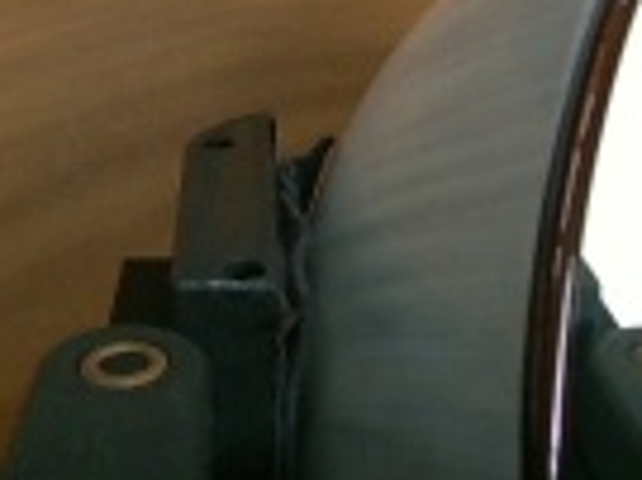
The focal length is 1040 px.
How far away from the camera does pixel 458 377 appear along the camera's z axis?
7.8 cm

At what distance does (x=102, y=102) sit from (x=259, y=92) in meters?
0.023

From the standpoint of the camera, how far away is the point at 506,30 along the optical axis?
8.8 centimetres

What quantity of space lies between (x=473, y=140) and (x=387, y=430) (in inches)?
0.95

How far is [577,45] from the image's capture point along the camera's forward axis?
80 mm

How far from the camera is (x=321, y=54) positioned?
0.501 ft

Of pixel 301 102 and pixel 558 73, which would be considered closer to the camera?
pixel 558 73

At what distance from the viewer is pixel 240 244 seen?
88 mm

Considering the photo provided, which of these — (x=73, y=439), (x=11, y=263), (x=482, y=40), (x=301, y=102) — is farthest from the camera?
(x=301, y=102)

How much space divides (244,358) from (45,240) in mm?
51

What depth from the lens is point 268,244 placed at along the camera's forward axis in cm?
8.9

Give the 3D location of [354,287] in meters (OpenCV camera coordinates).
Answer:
(0.003, 0.004, 0.090)

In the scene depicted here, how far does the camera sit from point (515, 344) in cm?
7.4

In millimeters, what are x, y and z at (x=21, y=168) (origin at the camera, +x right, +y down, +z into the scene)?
(-37, -9, 126)

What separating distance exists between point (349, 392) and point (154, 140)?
0.061m

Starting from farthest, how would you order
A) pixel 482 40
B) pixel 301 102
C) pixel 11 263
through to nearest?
pixel 301 102, pixel 11 263, pixel 482 40

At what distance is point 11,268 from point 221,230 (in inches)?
1.71

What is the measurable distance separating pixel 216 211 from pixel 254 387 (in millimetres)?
18

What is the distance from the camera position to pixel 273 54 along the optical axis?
0.488 ft

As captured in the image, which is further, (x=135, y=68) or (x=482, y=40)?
(x=135, y=68)

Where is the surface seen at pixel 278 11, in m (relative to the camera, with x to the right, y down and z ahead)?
(-0.007, -0.034, 0.151)

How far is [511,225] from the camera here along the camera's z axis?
0.078 m

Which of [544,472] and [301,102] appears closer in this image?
[544,472]
